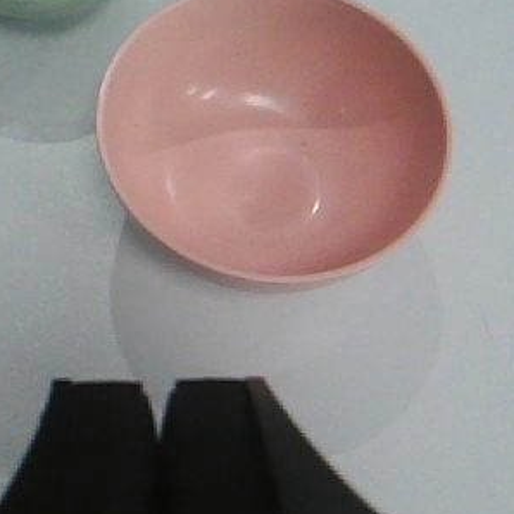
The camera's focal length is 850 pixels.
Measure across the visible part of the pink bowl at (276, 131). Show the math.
Physical span ≈ 13.5 cm
Edges: (99, 132), (449, 132)
Span in the image = 449 − 99 = 350 px
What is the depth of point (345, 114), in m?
0.360
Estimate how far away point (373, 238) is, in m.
0.340
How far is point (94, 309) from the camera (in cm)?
35.2
